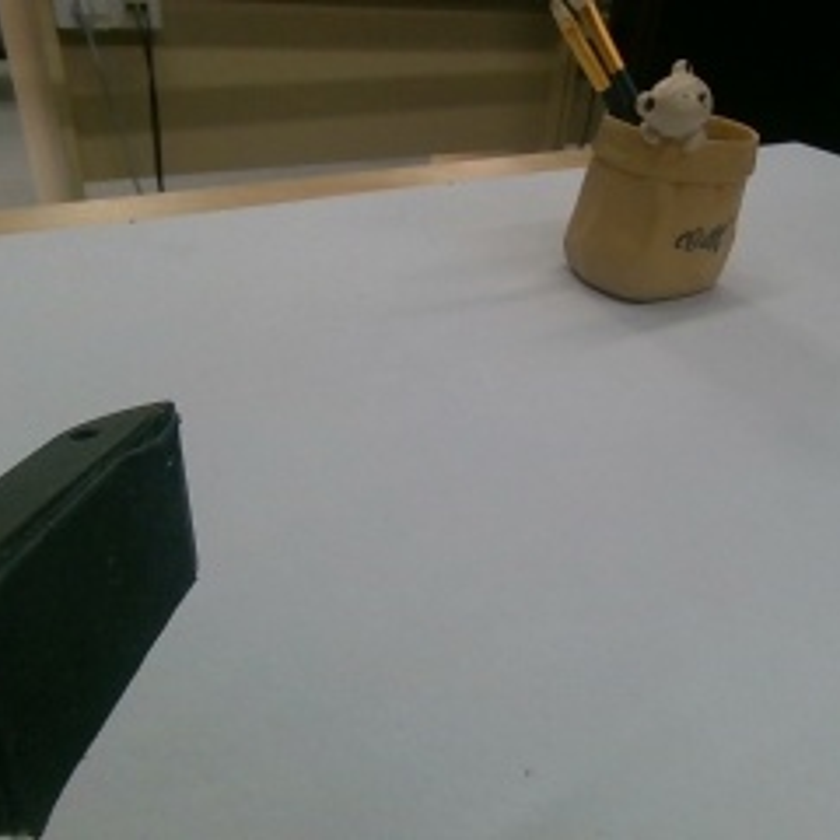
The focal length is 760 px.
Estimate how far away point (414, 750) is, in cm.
16.4
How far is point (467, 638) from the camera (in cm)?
19.0
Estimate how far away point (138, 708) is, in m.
0.17
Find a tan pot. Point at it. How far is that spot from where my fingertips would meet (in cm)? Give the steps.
Where the fingertips would meet: pixel (550, 470), depth ≈ 11.4 cm
Tan pot: pixel (652, 222), depth ≈ 34.8 cm
Forward = object depth - fingertip depth = 34.8 - 11.4 = 23.4 cm
Right of the fingertips ≈ 6.7 cm
Down from the fingertips ≈ -9.8 cm
Distance = √(forward² + right² + down²) = √(23.4² + 6.7² + (-9.8)²) = 26.2 cm
